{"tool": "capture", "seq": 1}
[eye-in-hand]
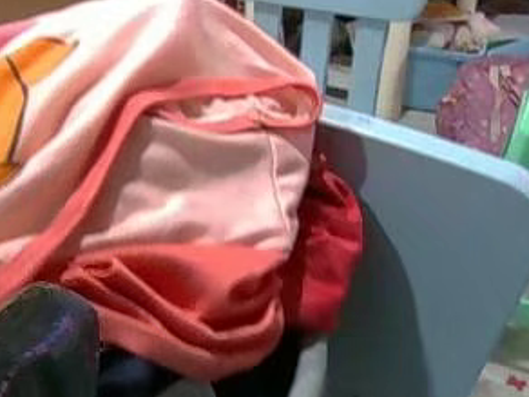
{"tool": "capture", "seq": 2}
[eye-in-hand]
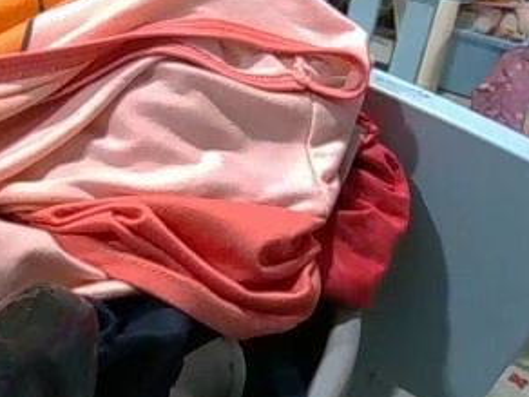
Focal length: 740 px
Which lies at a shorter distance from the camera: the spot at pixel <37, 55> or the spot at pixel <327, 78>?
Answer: spot at pixel <37, 55>
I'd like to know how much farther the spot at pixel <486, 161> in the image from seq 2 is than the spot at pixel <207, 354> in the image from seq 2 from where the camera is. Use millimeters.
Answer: 118
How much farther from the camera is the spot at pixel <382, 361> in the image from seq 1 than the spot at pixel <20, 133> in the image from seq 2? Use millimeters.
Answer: 176
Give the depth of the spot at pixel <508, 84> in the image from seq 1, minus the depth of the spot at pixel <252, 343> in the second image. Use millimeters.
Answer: 1302
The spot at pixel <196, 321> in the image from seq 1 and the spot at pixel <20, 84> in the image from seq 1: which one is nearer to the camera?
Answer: spot at pixel <196, 321> in the image from seq 1
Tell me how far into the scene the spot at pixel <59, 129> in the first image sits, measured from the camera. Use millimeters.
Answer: 352
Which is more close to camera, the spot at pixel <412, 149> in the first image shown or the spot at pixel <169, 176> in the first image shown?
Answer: spot at pixel <169, 176> in the first image shown
